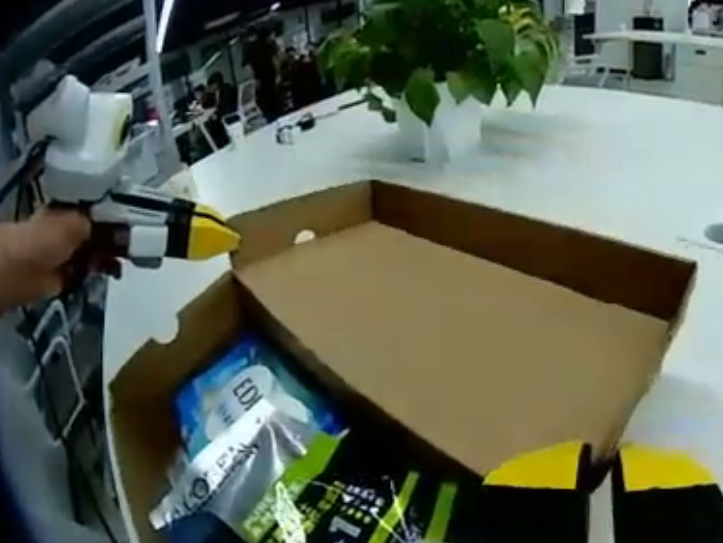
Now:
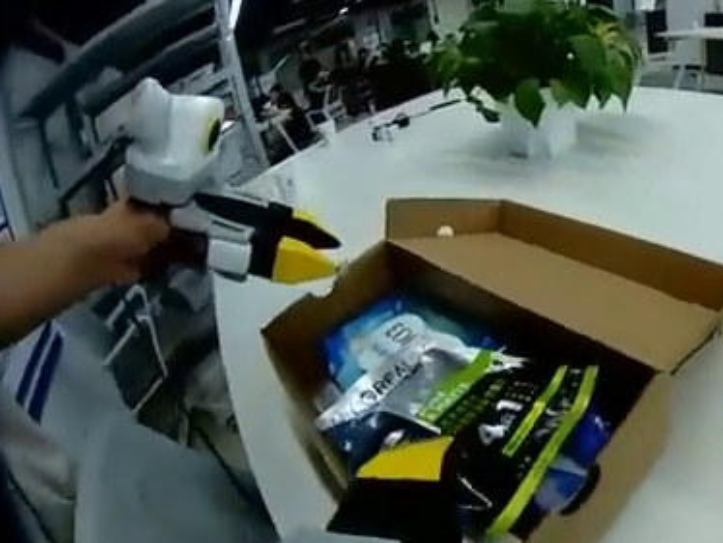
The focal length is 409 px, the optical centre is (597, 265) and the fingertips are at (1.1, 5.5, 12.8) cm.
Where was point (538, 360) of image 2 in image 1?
[383, 456]
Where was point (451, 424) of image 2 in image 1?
out of view
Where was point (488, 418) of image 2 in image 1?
out of view
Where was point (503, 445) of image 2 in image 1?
out of view
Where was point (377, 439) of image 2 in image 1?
out of view
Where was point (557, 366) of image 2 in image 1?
[407, 471]
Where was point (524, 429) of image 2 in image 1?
out of view
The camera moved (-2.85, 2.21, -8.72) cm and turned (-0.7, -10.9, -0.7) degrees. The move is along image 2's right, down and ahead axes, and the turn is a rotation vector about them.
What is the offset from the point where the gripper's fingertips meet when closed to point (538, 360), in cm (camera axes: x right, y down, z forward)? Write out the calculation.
In image 1: (383, 456)
Lens distortion: too large to triangulate
Estimated depth ≈ 25.6 cm
Right of the camera ≈ -3.8 cm
Down from the camera ≈ 6.1 cm
Offset = (right, down, depth) − fingertips = (-3.8, 6.1, 25.6) − (1.1, 5.5, 12.8) = (-4.9, 0.6, 12.8) cm
Would the fingertips close on that exact spot? no
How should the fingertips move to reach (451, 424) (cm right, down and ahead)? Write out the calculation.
In image 1: out of view, so can't triangulate
Estimated depth ≈ 20.7 cm
Right of the camera ≈ -8.2 cm
Down from the camera ≈ 8.9 cm
Offset = (right, down, depth) − fingertips = (-8.2, 8.9, 20.7) − (1.1, 5.5, 12.8) = (-9.3, 3.4, 7.9) cm
Would the fingertips close on that exact spot? no
